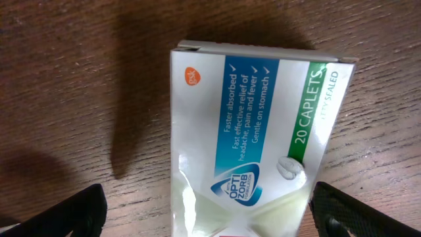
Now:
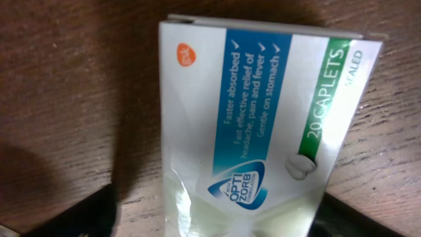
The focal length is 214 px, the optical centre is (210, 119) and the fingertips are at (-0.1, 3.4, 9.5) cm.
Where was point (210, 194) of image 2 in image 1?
[212, 192]
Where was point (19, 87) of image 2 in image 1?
[44, 99]
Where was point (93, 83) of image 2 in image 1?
[109, 96]
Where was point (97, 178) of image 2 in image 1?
[109, 179]
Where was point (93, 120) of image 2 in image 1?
[108, 128]
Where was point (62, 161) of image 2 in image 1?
[79, 164]
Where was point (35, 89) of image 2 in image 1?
[58, 101]
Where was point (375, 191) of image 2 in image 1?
[362, 191]
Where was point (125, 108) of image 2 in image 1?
[137, 117]
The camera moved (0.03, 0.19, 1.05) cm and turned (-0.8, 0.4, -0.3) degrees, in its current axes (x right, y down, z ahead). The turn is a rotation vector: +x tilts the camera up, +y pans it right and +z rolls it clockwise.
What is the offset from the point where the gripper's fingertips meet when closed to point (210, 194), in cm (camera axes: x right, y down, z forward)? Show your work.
Match in image 1: (212, 192)
Lens distortion: small
With the camera's turn undone = (212, 192) rotated by (0.8, -0.4, 0.3) degrees = (210, 189)
Disparity in y = 189 − 194 = -5 px, too small to triangulate
Depth ≈ 6.4 cm
Right of the camera = (x − centre x) × depth / focal length = (210 − 210) × 6.4 / 214 = 0.0 cm
Down from the camera = (y − centre y) × depth / focal length = (194 − 119) × 6.4 / 214 = 2.2 cm
From the fingertips = (right, down, depth) − fingertips = (0.0, 2.2, 6.4) − (-0.1, 3.4, 9.5) = (0.1, -1.2, -3.1) cm
Is that point where the fingertips would close? no
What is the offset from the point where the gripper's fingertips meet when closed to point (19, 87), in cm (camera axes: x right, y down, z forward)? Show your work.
Match in image 1: (44, 99)
Lens distortion: small
With the camera's turn undone = (44, 99) rotated by (0.8, -0.4, 0.3) degrees = (41, 95)
Disparity in x = 41 − 19 = 22 px
Pixels from centre = 41 − 210 = -169 px
Depth = (focal length × move right − pixels from centre × move ahead) / disparity = (214 × 0.03 − (-169) × 1.05) / 22 = (6.42 − (-177.45)) / 22 = 183.87 / 22 = 8.4 cm
Right of the camera = (x − centre x) × depth / focal length = (19 − 210) × 8.4 / 214 = -7.5 cm
Down from the camera = (y − centre y) × depth / focal length = (87 − 119) × 8.4 / 214 = -1.3 cm
From the fingertips = (right, down, depth) − fingertips = (-7.5, -1.3, 8.4) − (-0.1, 3.4, 9.5) = (-7.4, -4.7, -1.1) cm
Is that point where the fingertips would close? no
